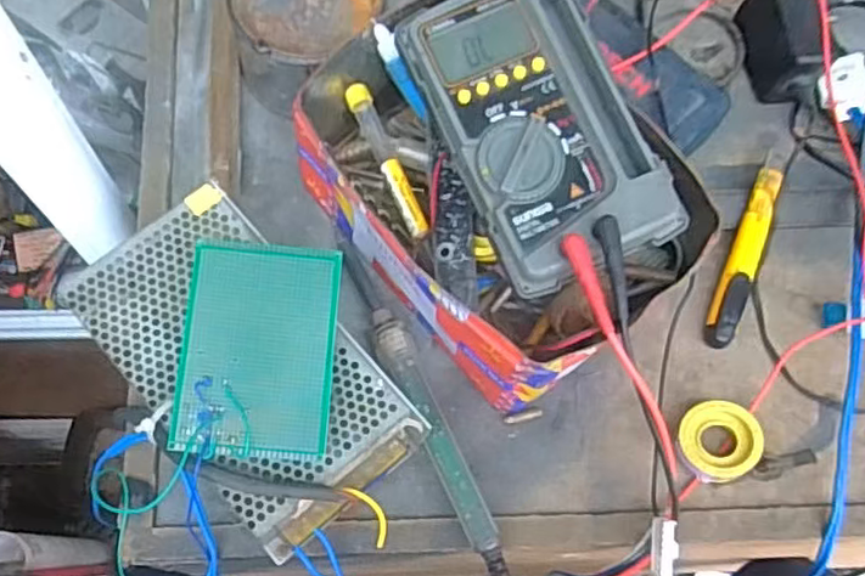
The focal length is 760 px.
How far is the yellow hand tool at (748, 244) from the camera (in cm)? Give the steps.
Edges: (776, 166), (713, 348)
Real span across the line of sight ≈ 12.4 cm
Apparent span = √((776 − 713)² + (348 − 166)²) = 193 px
Depth = focal length × real span ÷ apparent span = 760 × 12.4 ÷ 193 = 48.8 cm
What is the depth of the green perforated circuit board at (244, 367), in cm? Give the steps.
Edges: (259, 243), (259, 462)
Real span across the line of sight ≈ 11.7 cm
Apparent span = 462 − 243 = 219 px
Depth = focal length × real span ÷ apparent span = 760 × 11.7 ÷ 219 = 40.6 cm
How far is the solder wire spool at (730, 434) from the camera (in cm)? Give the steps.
Edges: (676, 441), (764, 441)
Real span across the line of sight ≈ 5.3 cm
Apparent span = 764 − 676 = 88 px
Depth = focal length × real span ÷ apparent span = 760 × 5.3 ÷ 88 = 45.8 cm
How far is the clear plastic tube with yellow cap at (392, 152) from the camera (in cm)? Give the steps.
Edges: (355, 81), (429, 232)
Real span across the line of sight ≈ 10.4 cm
Apparent span = √((429 − 355)² + (232 − 81)²) = 168 px
Depth = focal length × real span ÷ apparent span = 760 × 10.4 ÷ 168 = 47.0 cm
